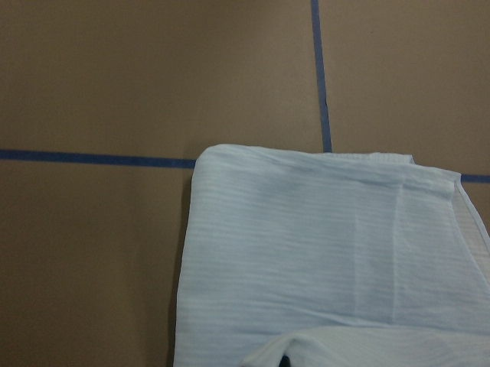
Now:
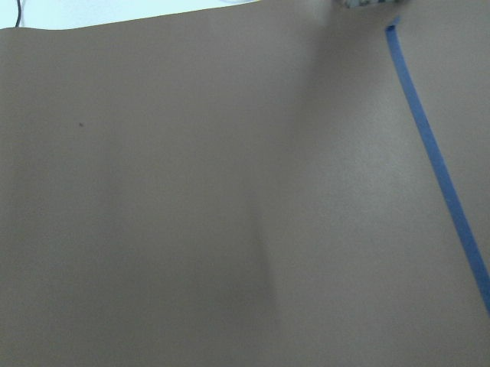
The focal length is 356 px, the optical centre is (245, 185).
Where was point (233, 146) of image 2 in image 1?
out of view
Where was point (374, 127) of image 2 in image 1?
out of view
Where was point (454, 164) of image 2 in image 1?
[325, 19]
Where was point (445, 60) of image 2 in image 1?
out of view
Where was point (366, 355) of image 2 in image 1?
[246, 99]
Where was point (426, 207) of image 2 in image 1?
[302, 37]
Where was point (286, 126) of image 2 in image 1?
out of view
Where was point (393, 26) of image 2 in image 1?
out of view
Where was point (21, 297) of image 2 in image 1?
[37, 27]
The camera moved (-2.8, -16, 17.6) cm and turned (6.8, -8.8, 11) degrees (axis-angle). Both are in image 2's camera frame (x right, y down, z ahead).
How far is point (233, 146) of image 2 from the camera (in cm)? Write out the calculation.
Match in image 1: out of view, so can't triangulate
Depth by eye ≈ 28.7 cm
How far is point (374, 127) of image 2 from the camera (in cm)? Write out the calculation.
Match in image 1: out of view, so can't triangulate
Depth by eye ≈ 28.7 cm
